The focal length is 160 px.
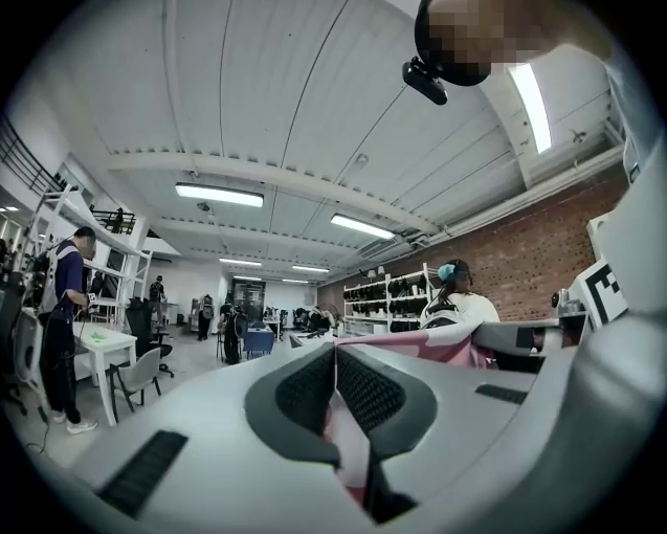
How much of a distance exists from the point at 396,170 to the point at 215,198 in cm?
235.6

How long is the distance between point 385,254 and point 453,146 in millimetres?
2992

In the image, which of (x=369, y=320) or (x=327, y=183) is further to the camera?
(x=369, y=320)

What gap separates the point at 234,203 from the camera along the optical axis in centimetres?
237.0

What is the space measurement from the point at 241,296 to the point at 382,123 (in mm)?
5502

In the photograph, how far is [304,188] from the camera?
1899mm

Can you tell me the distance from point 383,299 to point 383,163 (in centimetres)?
285.1

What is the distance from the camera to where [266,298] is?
5.018 metres

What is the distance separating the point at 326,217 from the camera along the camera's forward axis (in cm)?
288.8

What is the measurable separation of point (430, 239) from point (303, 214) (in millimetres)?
2516

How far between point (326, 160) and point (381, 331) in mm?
3528

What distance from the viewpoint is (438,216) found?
2640mm

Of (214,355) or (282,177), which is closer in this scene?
(282,177)

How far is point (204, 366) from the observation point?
7.037 feet

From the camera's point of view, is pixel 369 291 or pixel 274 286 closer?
pixel 369 291

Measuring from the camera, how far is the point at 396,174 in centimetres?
181.3

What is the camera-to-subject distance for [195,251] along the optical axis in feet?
12.835

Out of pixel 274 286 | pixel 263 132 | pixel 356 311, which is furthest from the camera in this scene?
pixel 274 286

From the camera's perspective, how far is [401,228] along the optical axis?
3.201 meters

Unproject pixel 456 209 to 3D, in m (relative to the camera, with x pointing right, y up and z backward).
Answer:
(2.261, 1.049, -2.381)

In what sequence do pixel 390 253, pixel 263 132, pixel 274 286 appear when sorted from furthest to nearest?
pixel 274 286, pixel 390 253, pixel 263 132

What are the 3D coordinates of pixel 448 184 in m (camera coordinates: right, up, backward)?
(1.689, 1.201, -1.846)

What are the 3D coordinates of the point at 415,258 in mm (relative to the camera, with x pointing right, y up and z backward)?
(1960, 211, -3528)
